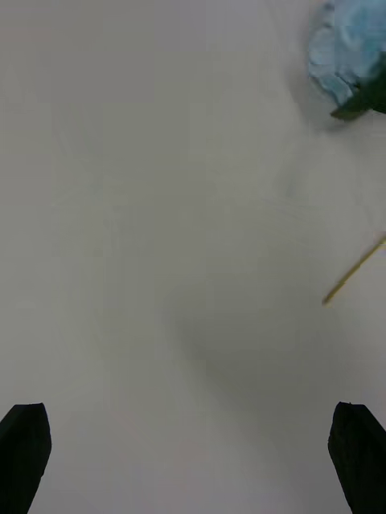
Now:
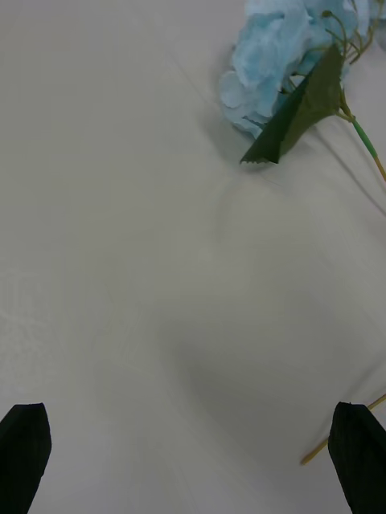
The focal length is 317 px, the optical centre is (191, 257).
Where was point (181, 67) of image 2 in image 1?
[276, 18]
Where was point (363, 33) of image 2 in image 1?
out of view
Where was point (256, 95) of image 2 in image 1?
[351, 55]
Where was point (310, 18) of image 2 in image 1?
out of view
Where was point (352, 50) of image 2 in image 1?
out of view
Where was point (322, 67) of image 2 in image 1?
out of view
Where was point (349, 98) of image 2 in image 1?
out of view
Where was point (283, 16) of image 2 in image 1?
out of view
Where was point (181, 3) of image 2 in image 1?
out of view
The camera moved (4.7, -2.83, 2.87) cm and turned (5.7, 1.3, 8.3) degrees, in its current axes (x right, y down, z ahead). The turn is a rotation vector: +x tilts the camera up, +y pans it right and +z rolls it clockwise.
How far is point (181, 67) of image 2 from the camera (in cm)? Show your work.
Match in image 1: (276, 18)
Lens distortion: too large to triangulate
Depth by eye: about 26.3 cm
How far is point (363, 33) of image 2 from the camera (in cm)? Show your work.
Match in image 1: out of view, so can't triangulate
Depth by eye: about 22.8 cm
